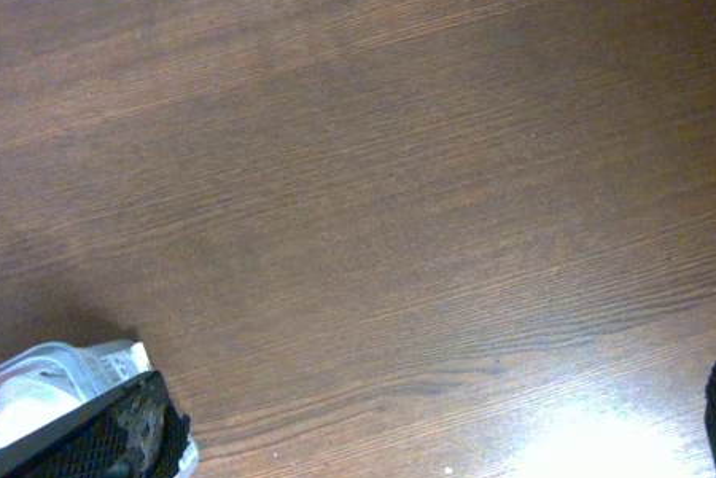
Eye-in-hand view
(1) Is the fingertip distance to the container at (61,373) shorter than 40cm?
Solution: yes
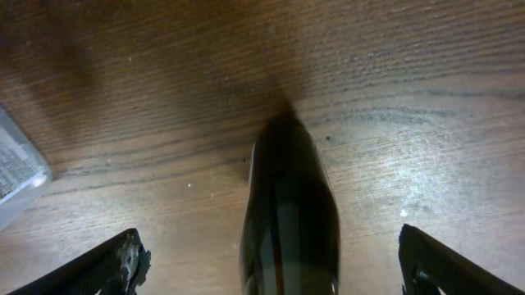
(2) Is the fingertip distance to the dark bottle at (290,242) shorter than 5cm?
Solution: yes
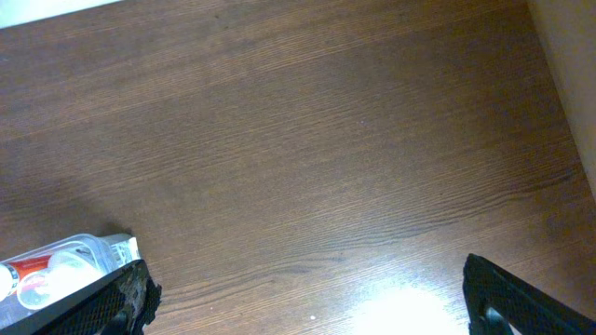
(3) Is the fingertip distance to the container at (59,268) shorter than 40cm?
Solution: yes
